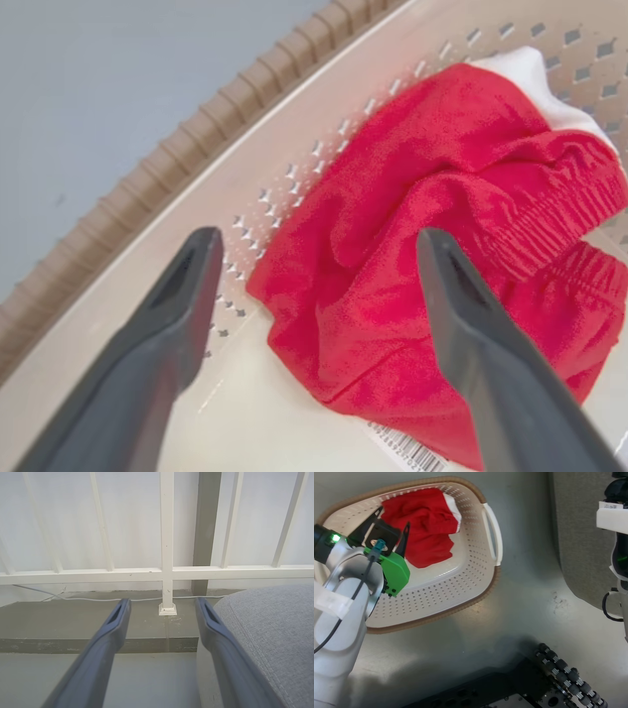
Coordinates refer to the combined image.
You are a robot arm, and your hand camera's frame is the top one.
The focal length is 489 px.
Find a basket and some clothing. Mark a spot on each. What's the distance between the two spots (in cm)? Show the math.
Basket: at (265, 87), depth ≈ 12.0 cm
Clothing: at (465, 203), depth ≈ 15.2 cm
Difference in the image plane ≈ 6.6 cm
Depth difference = 15.2 - 12.0 = 3.2 cm
Total distance = √(difference in the image plane² + depth difference²) = √(6.6² + 3.2²) = 7.3 cm
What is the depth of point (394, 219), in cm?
16.6
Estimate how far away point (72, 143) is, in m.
0.28
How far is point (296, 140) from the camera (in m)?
0.15
